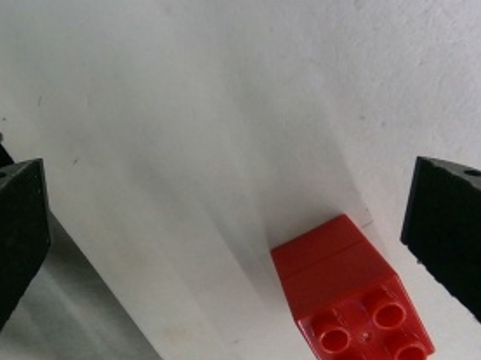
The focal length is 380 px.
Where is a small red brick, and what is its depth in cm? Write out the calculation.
Pixel: (351, 296)
Edges: (301, 331), (400, 280)
Span in the image = √((400 - 301)² + (331 - 280)²) = 111 px
Actual span ≈ 3.0 cm
Distance = focal length · actual span / span in the image = 380 · 3.0 / 111 = 10.3 cm
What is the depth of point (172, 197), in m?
0.134
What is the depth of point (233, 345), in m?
0.153
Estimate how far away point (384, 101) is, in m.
0.126
